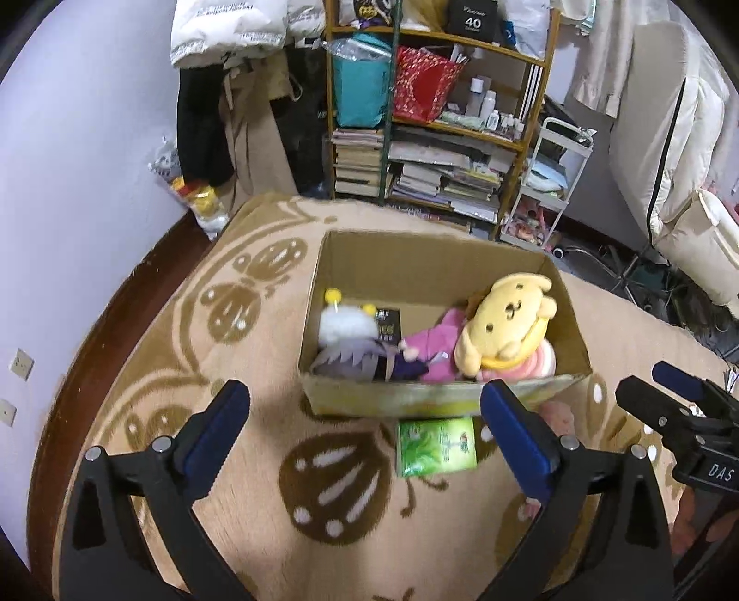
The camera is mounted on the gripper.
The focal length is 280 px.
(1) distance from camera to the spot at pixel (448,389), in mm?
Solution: Around 182mm.
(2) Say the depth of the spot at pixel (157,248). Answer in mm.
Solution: Roughly 933mm.
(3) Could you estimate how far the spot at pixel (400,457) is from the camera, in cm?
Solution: I'd say 22.8cm.
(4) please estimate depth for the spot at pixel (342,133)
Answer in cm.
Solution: The camera is 84.8cm from the spot at pixel (342,133).
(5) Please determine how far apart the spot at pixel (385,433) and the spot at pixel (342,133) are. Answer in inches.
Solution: They're about 36.2in apart.
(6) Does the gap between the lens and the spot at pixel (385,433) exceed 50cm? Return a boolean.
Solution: false
